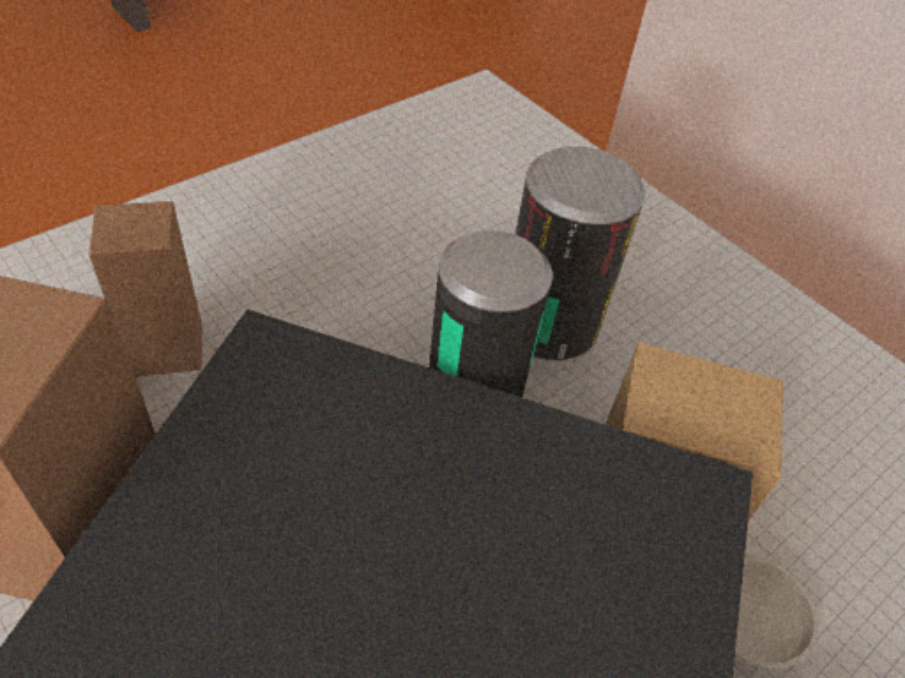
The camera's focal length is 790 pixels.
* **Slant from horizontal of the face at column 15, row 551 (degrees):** 90
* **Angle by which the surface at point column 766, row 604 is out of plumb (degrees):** 90
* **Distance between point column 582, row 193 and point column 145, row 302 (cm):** 24.2
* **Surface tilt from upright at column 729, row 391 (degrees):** 90
